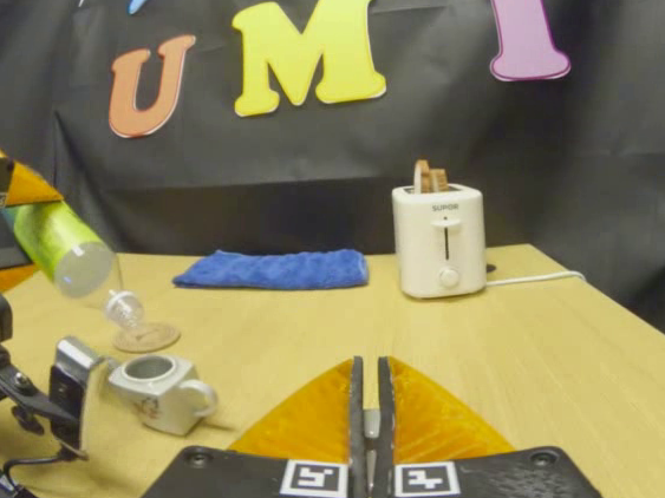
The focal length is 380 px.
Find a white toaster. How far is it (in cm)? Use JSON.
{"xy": [439, 240], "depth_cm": 50.6}
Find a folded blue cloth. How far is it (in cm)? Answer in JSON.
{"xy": [274, 269], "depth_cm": 66.2}
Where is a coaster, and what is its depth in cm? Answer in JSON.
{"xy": [145, 338], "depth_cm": 37.9}
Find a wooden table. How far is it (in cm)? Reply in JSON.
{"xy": [562, 374], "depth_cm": 27.3}
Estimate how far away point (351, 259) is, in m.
0.694
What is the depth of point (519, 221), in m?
0.725
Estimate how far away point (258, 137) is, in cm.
80.3
